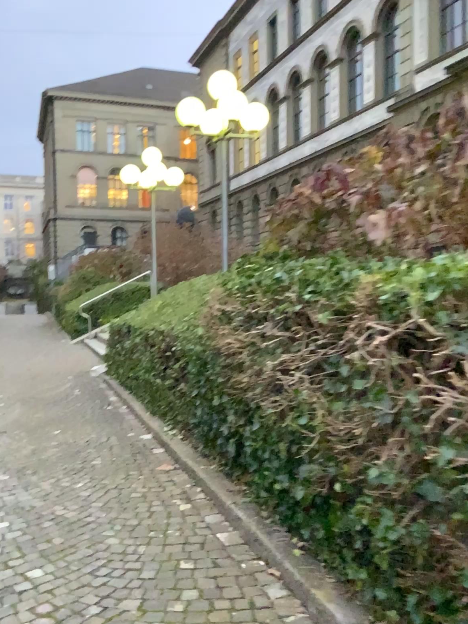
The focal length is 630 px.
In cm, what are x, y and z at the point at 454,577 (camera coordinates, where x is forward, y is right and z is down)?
(212, 74, 89)

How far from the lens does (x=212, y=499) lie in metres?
4.23

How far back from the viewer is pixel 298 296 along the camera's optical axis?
3.61 metres

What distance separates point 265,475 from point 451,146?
2.15m

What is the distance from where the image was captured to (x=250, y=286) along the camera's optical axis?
4.19 metres

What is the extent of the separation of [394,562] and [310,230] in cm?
243

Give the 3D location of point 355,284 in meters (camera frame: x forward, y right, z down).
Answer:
(2.99, 0.58, -0.13)

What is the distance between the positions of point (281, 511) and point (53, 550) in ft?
4.20

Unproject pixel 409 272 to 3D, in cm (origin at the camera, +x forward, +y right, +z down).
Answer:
(260, 73, -17)

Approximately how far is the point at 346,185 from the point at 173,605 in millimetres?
2501

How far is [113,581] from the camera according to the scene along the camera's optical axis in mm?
3166

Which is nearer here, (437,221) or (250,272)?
(437,221)

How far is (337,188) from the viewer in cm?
390

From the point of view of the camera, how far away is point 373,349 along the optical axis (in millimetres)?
2597

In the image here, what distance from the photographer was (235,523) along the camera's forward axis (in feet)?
12.3

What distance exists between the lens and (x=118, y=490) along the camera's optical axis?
4.53 m

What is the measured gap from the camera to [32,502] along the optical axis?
14.3 ft

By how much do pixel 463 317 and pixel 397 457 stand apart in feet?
2.03

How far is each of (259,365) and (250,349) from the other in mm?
151
